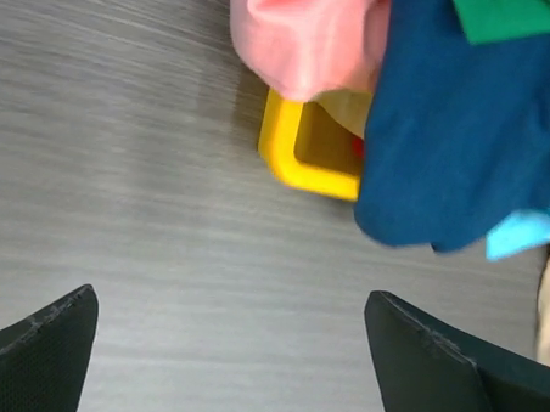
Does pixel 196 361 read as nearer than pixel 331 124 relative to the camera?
Yes

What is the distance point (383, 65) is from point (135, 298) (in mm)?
191

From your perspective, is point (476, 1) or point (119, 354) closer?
point (476, 1)

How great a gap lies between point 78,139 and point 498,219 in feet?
0.828

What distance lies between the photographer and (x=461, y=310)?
1.293ft

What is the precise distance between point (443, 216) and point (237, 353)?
0.158 metres

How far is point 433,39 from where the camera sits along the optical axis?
0.731 ft

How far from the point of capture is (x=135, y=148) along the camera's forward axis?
27.9cm

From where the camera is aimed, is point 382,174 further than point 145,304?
No

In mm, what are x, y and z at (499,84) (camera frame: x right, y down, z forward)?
(105, -56, 233)

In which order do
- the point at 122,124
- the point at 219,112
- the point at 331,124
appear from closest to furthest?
the point at 122,124
the point at 219,112
the point at 331,124

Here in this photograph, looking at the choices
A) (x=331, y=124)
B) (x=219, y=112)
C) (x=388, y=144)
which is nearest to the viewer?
(x=388, y=144)

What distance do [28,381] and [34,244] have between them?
0.187 m

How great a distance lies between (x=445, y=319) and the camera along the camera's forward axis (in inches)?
15.26

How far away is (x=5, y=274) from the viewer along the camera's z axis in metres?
0.255

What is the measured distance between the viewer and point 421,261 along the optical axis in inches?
14.66

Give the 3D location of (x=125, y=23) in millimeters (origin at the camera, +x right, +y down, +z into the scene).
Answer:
(-84, -103, 272)

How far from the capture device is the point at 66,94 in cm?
26.2

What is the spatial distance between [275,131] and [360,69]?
0.187 ft

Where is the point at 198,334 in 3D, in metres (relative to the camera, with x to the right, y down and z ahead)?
(-0.050, 0.084, 0.304)

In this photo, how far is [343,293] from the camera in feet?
1.136

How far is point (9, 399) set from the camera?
86mm

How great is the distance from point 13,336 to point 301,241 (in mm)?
243
